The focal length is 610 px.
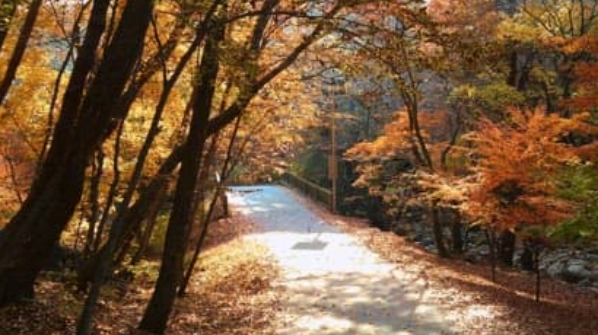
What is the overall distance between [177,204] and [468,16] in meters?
11.3

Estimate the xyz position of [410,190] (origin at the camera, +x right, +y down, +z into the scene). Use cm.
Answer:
(418, 85, 2251)

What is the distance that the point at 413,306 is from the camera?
39.8 feet

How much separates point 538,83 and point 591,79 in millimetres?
9386

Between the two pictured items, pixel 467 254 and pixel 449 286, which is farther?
pixel 467 254

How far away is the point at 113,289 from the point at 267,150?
1238cm

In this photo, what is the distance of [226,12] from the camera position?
796 centimetres

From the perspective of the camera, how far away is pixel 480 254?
939 inches

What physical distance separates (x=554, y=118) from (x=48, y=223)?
10.3 m

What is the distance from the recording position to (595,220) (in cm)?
1032

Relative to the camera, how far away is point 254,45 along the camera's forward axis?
30.1ft

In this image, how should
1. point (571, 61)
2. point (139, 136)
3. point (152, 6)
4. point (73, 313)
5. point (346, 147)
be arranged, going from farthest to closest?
point (346, 147), point (571, 61), point (139, 136), point (73, 313), point (152, 6)

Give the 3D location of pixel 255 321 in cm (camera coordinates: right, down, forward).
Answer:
(-82, 296, 1159)

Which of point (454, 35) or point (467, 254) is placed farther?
point (467, 254)

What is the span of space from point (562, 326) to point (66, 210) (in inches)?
355

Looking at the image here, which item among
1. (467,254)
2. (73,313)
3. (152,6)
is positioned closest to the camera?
(152,6)

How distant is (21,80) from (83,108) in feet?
22.5

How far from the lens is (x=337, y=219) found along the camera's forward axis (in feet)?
98.2

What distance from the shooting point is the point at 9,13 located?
647cm

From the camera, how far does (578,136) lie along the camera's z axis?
21922 millimetres

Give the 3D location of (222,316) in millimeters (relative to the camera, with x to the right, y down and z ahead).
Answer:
(-1524, 2988, 12059)

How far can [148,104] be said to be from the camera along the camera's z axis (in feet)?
42.8

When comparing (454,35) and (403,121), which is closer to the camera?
(454,35)
